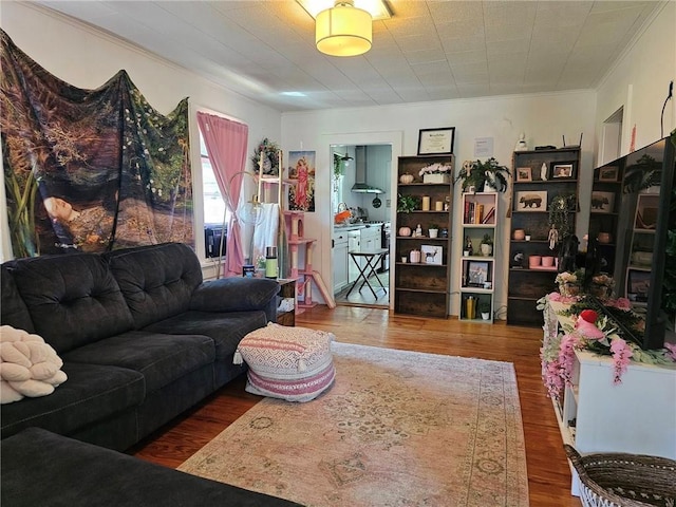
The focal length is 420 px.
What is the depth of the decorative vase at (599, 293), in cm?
237.5
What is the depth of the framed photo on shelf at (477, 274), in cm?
481.2
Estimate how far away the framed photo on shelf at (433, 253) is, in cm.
501.2
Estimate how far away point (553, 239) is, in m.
4.332
